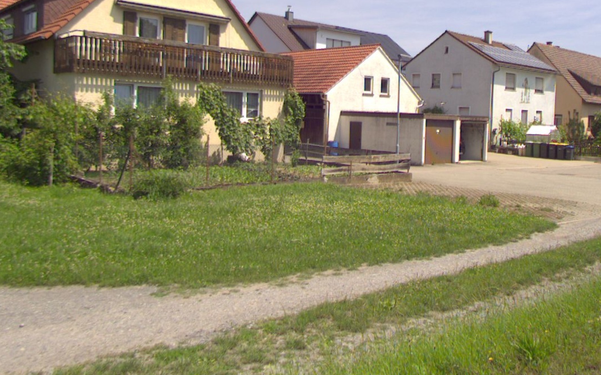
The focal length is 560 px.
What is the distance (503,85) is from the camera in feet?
138

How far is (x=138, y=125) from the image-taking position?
60.6 feet

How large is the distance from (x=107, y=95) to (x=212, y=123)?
4.85 meters

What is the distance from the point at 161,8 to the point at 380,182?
11311 mm

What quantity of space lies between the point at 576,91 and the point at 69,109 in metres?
49.2

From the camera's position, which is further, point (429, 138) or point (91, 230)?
point (429, 138)

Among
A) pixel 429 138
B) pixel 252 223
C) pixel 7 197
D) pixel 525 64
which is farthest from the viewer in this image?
pixel 525 64

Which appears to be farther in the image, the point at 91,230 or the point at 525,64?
the point at 525,64

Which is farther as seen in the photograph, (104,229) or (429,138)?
(429,138)

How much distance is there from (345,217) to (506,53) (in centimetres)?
3907

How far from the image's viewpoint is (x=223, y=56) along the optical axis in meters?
21.7

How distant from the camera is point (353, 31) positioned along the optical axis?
46.7 m

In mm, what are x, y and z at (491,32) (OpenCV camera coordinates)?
(16559, -12867, 46016)

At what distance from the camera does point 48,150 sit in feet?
46.5

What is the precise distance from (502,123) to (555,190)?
84.8 ft

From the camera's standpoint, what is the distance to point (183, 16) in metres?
22.9

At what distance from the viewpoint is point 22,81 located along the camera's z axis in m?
20.6

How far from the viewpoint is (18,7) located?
23.8m

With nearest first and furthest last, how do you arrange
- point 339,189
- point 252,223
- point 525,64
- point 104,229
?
point 104,229
point 252,223
point 339,189
point 525,64

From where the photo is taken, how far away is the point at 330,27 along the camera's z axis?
4490 cm

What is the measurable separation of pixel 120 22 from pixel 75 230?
48.8 feet

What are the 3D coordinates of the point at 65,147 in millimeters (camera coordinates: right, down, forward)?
(-5919, -1007, 14495)

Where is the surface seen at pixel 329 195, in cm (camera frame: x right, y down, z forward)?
(69, 15, 1275)
